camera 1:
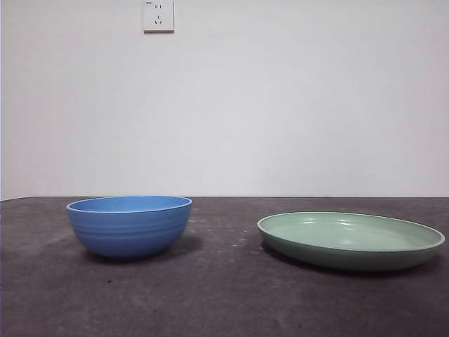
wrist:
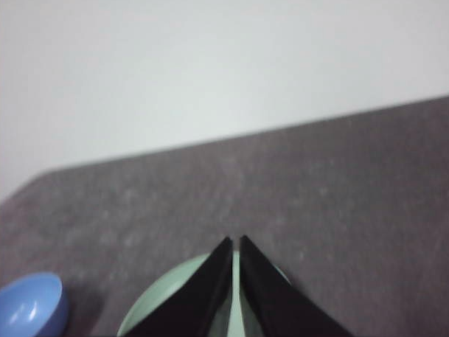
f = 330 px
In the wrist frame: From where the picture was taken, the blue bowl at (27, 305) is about 18.0 inches away.
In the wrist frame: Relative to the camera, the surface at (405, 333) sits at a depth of 11.7 inches.
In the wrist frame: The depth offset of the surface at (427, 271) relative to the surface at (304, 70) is -13.5 inches.
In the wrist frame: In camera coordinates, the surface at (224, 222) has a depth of 20.6 inches.
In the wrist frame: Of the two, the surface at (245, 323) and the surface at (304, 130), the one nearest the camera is the surface at (245, 323).
